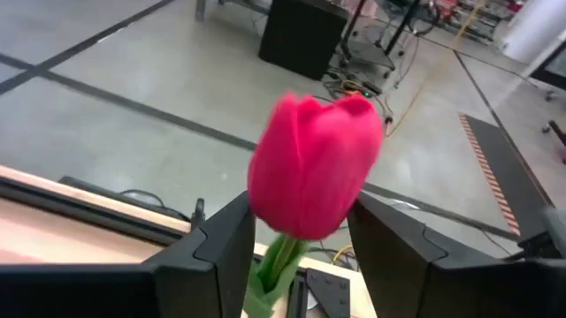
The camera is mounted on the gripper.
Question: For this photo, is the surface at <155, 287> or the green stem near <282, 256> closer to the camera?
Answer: The surface at <155, 287>

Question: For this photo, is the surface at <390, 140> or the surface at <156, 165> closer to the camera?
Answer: The surface at <156, 165>

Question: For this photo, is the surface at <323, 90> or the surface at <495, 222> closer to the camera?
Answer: The surface at <495, 222>

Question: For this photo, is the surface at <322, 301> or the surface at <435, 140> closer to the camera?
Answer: The surface at <322, 301>

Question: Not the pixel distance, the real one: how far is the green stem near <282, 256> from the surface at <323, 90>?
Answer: Approximately 244 centimetres

